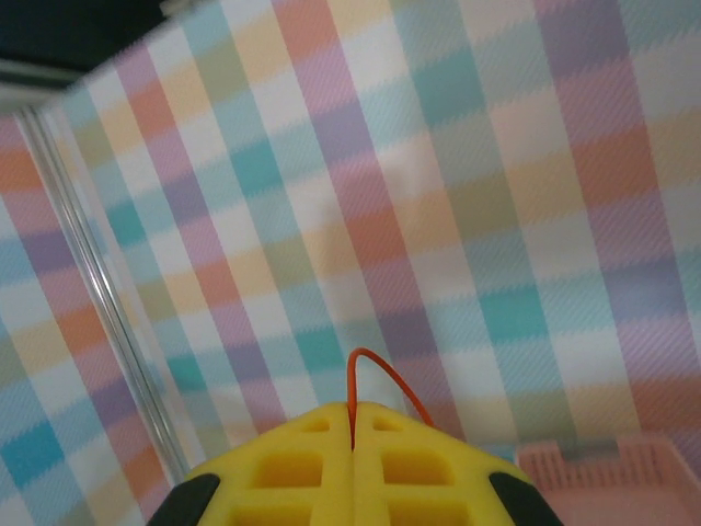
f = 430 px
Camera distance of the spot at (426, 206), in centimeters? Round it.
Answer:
67 cm
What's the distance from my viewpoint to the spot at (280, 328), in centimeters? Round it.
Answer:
83 cm
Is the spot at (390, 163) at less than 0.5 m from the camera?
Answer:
no
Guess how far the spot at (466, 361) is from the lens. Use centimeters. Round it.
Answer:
71 cm
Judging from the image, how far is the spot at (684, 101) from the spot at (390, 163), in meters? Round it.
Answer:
0.38 m
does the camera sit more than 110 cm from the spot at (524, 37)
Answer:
no
